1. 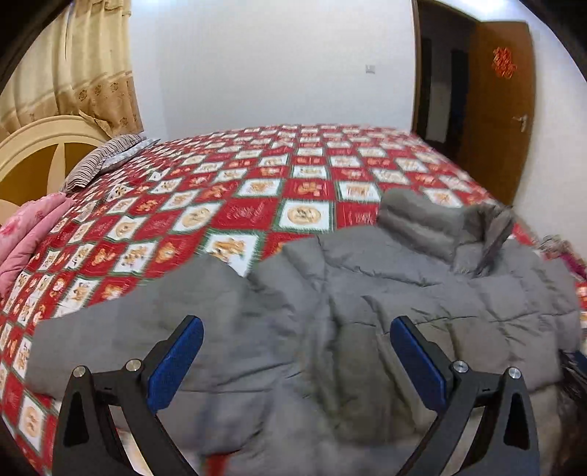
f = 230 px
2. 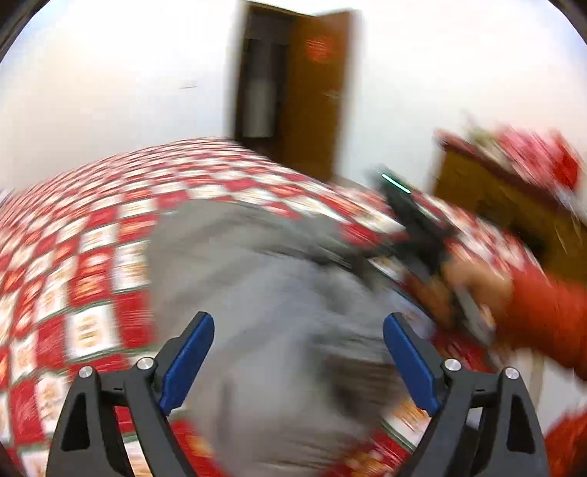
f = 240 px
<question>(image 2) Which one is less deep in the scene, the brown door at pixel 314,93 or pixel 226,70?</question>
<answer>The nearer one is pixel 226,70.</answer>
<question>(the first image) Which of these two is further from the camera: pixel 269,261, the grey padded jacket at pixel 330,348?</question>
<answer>My answer is pixel 269,261.</answer>
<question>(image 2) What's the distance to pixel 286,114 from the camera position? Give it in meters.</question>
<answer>Maybe 2.66 meters.</answer>
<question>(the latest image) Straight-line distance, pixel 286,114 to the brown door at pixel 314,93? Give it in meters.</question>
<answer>Just about 0.56 meters.</answer>
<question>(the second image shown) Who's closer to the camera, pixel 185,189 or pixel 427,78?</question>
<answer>I'd say pixel 185,189.</answer>
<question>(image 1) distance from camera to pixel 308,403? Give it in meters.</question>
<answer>Approximately 0.13 meters.</answer>
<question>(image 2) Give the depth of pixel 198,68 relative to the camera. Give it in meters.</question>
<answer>Its depth is about 1.68 meters.</answer>
